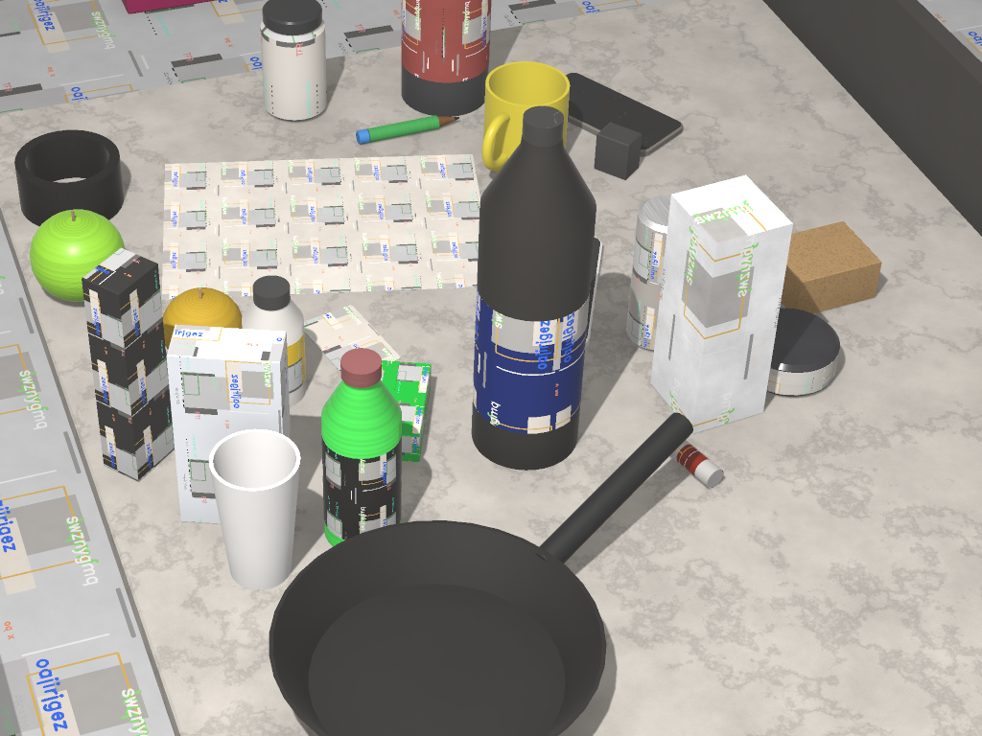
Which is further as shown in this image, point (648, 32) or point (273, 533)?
point (648, 32)

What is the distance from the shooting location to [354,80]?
2106mm

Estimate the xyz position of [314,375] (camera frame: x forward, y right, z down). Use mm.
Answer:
(1750, -150, 6)

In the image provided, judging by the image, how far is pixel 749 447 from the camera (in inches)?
66.91

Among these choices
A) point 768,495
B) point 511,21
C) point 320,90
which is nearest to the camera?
point 768,495

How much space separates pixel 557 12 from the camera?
396.1 cm

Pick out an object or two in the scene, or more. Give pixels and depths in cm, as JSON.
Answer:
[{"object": "box", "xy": [222, 401], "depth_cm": 152.7}, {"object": "pan", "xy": [452, 624], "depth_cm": 153.2}]

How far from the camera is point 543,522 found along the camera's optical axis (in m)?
1.624

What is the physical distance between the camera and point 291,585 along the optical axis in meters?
1.501

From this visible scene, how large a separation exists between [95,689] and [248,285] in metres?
0.975

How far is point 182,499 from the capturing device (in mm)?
1595

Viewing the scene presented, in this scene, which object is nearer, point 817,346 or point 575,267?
point 575,267

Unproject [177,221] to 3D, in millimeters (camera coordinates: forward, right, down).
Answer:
(1910, -290, -135)

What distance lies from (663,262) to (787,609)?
326 millimetres

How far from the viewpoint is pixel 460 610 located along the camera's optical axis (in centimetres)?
154.3

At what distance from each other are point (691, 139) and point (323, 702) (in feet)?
2.639

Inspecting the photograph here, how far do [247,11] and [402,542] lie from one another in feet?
8.334

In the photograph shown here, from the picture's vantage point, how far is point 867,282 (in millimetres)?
1840
